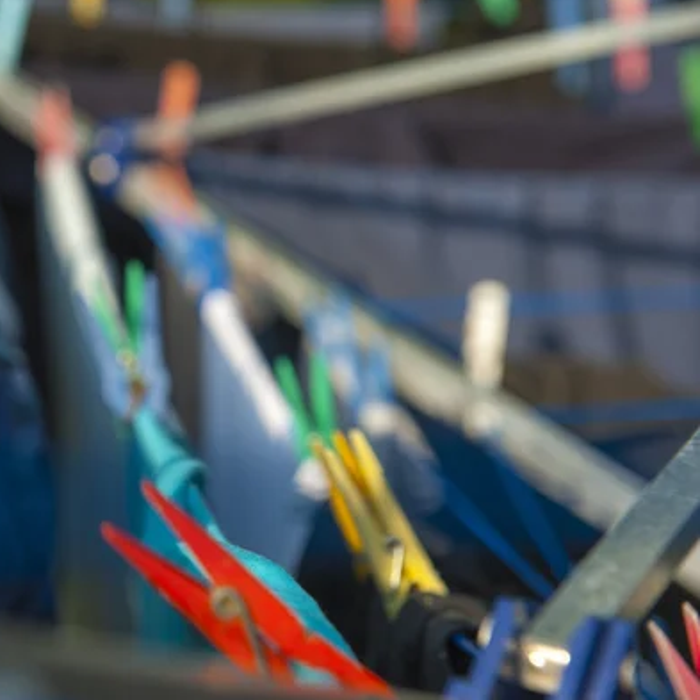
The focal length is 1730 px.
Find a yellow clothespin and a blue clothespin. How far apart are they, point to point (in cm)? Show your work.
Yellow clothespin: pixel (380, 520), depth ≈ 53.0 cm
Blue clothespin: pixel (339, 344), depth ≈ 73.2 cm
Offset across the image ≈ 5.5 cm
Depth offset = 73.2 − 53.0 = 20.2 cm
Total distance = √(offset across the image² + depth offset²) = √(5.5² + 20.2²) = 20.9 cm
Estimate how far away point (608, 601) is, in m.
0.427
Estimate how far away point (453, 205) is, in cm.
100.6
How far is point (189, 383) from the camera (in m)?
0.785
